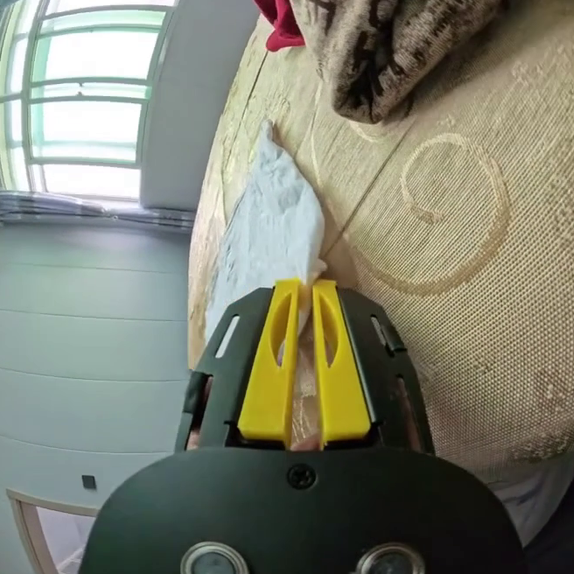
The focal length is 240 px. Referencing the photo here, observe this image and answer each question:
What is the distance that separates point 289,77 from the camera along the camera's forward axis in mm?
460

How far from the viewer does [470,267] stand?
0.120 metres

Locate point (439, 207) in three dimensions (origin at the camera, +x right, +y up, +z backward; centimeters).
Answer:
(10.4, 5.5, -14.3)

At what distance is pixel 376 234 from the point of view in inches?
7.98

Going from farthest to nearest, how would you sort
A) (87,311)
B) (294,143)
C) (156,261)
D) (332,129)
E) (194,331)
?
(156,261), (87,311), (194,331), (294,143), (332,129)

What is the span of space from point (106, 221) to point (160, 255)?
94.8 centimetres

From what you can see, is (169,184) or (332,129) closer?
(332,129)

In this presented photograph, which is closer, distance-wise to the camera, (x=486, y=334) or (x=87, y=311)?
(x=486, y=334)

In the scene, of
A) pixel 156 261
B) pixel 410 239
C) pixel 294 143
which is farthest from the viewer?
pixel 156 261

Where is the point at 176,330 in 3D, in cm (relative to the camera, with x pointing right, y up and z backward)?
(-126.2, -48.2, -261.1)

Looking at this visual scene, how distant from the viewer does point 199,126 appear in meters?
2.175

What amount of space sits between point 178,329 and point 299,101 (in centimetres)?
269.4

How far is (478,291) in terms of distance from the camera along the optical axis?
0.377 feet

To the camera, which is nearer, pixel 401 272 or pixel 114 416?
pixel 401 272

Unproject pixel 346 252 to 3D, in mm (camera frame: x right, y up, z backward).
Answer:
(60, 35, -243)

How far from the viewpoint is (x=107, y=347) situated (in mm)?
2188

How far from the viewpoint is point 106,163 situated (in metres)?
2.360

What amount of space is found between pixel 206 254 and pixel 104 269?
2290 mm

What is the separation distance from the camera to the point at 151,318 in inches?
101.00

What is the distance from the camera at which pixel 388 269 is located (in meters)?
0.188

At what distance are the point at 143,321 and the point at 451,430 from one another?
2.964 meters

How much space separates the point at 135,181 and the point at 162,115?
3.772ft

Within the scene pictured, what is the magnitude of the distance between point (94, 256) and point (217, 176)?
2.521m
